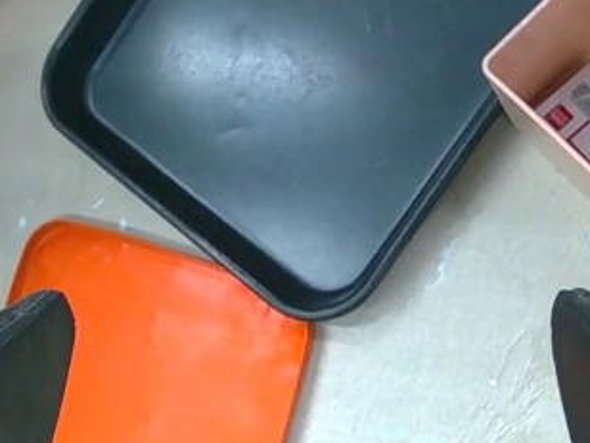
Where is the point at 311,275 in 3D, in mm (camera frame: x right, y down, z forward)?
(9, 28, 433)

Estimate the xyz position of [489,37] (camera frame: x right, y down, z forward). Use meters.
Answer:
(0.098, -0.092, 0.415)

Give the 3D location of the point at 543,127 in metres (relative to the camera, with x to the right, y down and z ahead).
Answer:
(0.096, -0.036, 0.317)

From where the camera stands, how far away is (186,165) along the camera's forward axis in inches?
18.53

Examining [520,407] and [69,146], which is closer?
[520,407]

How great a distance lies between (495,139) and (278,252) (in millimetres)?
126

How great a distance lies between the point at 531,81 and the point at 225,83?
176mm

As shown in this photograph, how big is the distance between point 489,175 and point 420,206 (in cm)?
4.1

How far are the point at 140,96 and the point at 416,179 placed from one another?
174 mm

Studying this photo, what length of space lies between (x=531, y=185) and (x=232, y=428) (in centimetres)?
19.6

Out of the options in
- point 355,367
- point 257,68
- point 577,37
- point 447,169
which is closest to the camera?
point 577,37

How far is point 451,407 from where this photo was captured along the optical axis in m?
0.397

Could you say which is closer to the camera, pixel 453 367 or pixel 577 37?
pixel 577 37

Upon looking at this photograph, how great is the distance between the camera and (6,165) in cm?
51.9

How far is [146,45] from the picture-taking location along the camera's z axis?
49.3 cm

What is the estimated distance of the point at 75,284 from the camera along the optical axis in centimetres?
48.4

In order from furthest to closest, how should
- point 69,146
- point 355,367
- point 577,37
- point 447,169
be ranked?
point 69,146 → point 355,367 → point 447,169 → point 577,37

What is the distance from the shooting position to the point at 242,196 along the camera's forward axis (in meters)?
0.454

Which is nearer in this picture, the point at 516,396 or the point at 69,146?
the point at 516,396

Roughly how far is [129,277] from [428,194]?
0.180 metres

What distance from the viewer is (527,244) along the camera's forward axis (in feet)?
1.296

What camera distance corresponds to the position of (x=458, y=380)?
1.304 feet

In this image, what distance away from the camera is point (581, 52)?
1.250 feet
